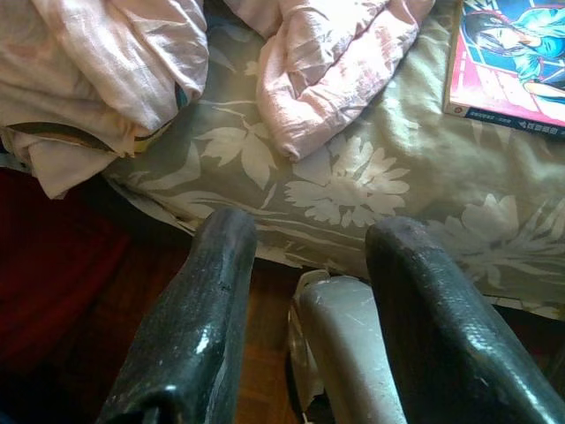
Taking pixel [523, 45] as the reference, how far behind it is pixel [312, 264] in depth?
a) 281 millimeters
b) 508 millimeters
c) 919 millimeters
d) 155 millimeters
d)
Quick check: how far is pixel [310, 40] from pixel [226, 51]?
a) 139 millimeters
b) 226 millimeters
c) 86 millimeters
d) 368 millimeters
c)
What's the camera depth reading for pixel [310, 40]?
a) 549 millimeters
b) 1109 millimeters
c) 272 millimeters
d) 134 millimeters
c)
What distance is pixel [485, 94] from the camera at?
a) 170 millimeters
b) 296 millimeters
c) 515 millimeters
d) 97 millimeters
b)
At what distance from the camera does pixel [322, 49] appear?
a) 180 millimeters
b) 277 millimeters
b)
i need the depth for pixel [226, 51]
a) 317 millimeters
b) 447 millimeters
a)
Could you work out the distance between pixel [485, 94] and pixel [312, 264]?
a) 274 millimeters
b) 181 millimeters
a)
